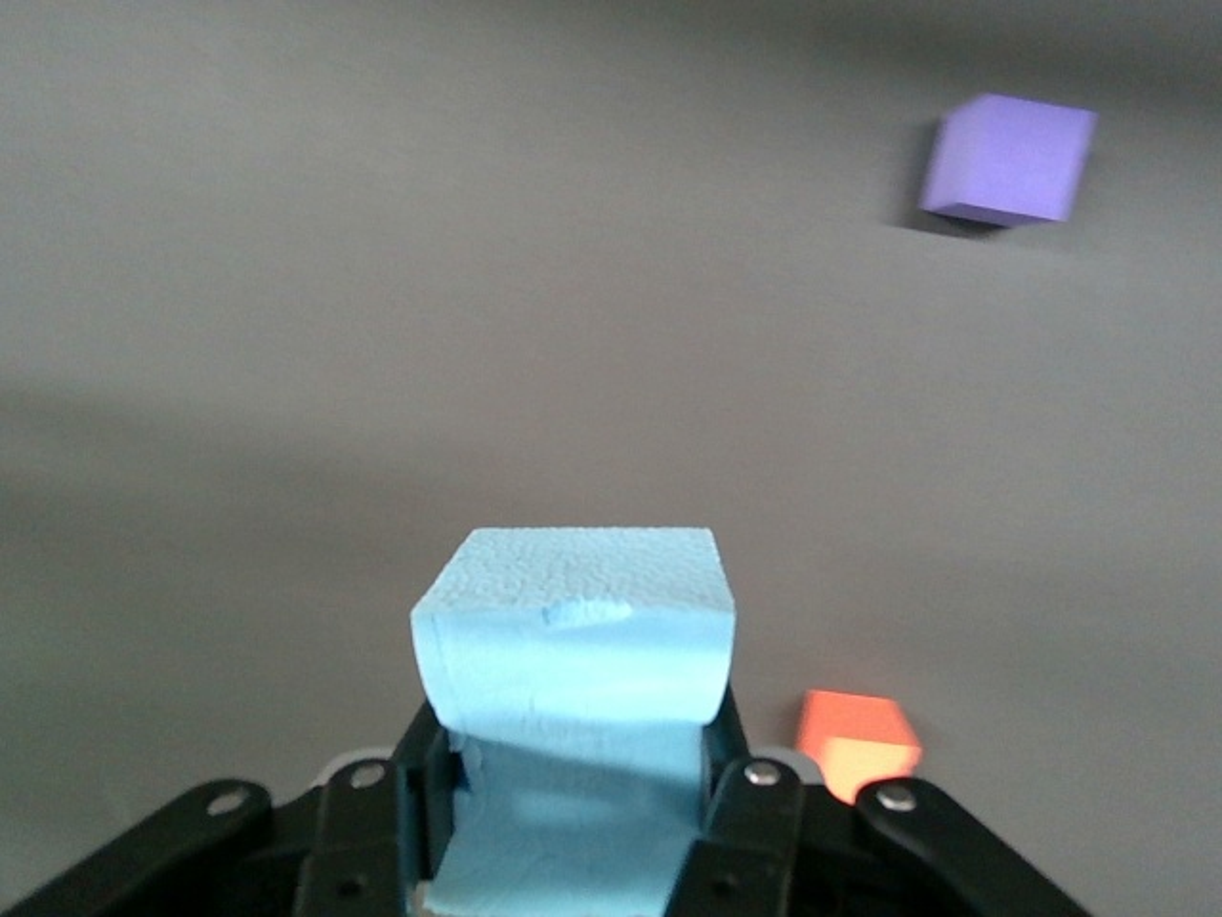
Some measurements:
Carrying the blue block seen at (571, 629) to the orange block seen at (856, 744) means a horizontal move to the right in the frame.
Moving the purple block seen at (1005, 157) over to the blue block seen at (571, 629) requires a horizontal shift in the frame to the left.
the depth move for the blue block seen at (571, 629) to reach the purple block seen at (1005, 157), relative to the camera, is farther
